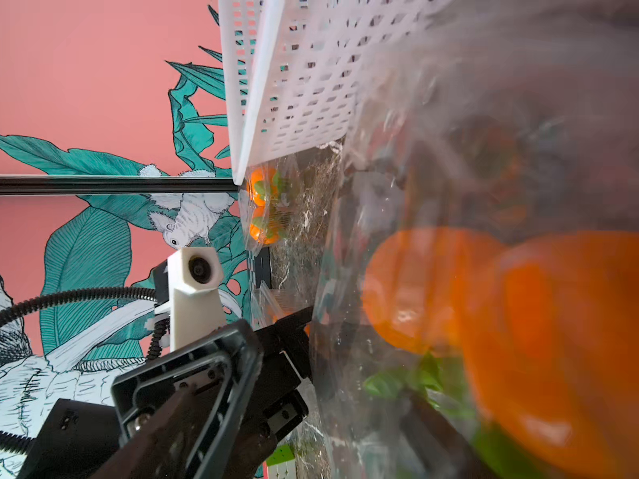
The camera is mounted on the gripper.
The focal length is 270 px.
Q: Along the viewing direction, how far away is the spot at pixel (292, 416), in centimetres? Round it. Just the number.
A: 18
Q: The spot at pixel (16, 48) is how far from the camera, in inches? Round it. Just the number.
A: 14
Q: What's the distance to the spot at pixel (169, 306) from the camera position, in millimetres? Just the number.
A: 176
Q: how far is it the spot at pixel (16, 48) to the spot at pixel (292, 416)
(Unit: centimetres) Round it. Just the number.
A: 60
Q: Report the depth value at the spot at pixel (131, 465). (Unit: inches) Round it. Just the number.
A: 2
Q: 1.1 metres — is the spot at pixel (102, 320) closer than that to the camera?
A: Yes.
